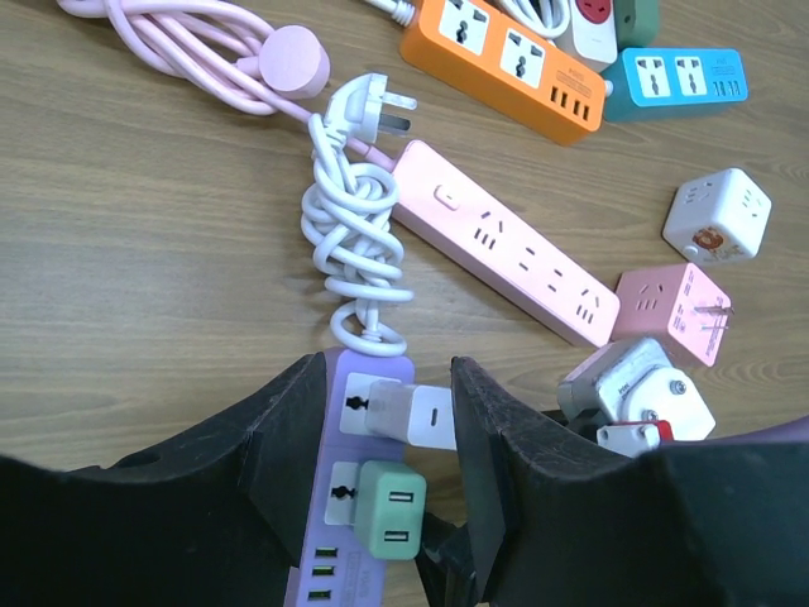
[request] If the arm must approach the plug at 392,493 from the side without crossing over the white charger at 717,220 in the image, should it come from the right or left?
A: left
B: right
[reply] A
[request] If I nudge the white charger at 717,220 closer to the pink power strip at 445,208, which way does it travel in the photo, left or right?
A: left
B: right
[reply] A
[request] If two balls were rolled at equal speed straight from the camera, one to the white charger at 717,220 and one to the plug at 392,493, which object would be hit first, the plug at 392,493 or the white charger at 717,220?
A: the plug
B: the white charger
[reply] A
